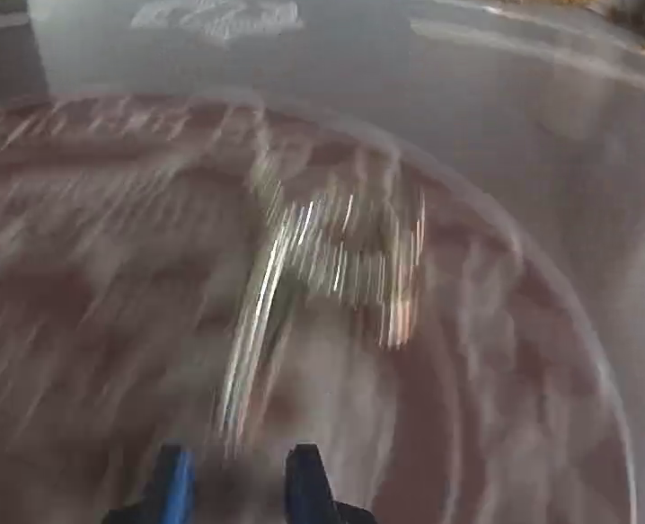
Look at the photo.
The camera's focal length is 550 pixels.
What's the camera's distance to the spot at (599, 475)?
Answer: about 0.127 meters
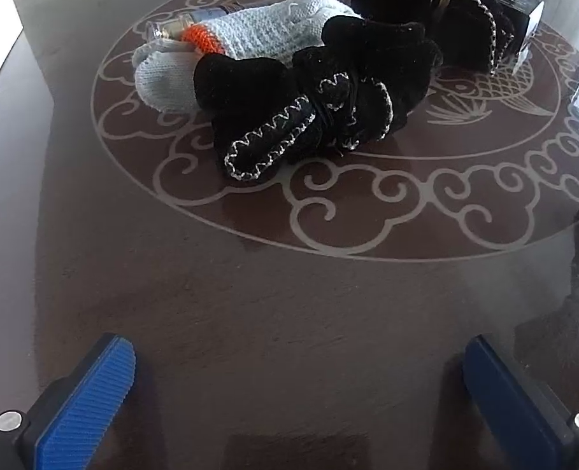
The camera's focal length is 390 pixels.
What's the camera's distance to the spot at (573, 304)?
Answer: about 0.113 meters
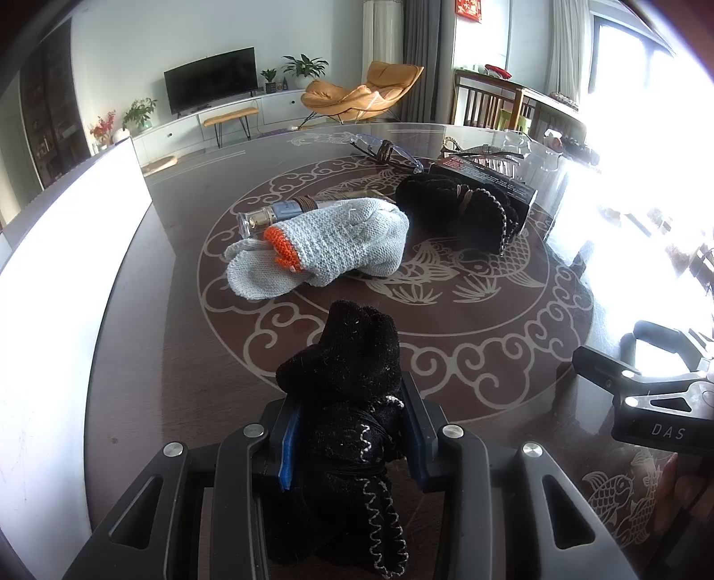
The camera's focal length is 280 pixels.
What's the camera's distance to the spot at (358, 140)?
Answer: about 0.361 meters
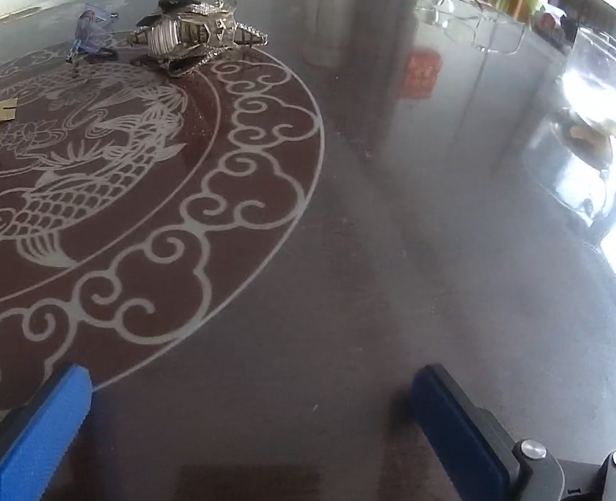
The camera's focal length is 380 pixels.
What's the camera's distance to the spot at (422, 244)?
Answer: about 0.168 meters
